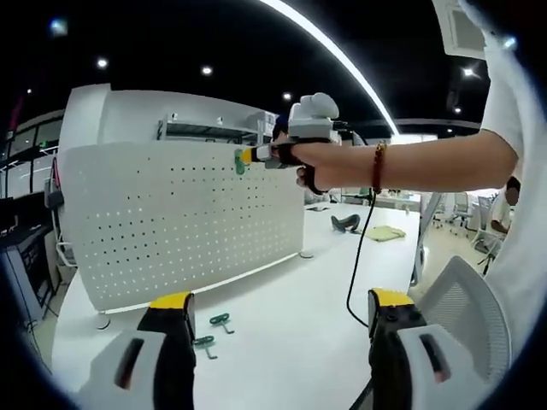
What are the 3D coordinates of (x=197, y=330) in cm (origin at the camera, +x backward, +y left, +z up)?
(-27.2, 15.8, -23.8)

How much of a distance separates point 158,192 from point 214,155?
159mm

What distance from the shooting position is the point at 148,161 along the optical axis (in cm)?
29.3

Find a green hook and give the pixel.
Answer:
(239,161)

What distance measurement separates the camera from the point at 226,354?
223 mm

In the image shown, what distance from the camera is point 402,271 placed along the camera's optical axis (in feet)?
1.532

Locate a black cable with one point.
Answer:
[356,263]

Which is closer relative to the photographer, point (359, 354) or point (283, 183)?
point (359, 354)

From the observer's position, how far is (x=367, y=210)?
160.5cm

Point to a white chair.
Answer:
[466,290]

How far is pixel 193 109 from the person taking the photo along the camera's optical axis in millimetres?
2397

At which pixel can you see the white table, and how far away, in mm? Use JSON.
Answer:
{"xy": [291, 307], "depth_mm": 363}

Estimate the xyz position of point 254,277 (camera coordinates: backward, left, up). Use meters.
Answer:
(-0.501, 0.070, -0.198)

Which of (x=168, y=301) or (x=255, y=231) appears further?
(x=255, y=231)

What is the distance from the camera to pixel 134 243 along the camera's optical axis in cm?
28.7

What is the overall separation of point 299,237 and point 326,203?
1.472 metres

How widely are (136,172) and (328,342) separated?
1.618 feet

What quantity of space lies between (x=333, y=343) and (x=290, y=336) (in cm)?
8.3

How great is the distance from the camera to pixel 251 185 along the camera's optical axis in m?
0.490

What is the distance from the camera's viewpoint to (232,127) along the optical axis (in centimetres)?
239.3

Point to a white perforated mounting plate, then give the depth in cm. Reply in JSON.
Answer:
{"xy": [171, 222], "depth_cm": 34.7}

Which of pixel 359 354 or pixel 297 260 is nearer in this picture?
pixel 359 354
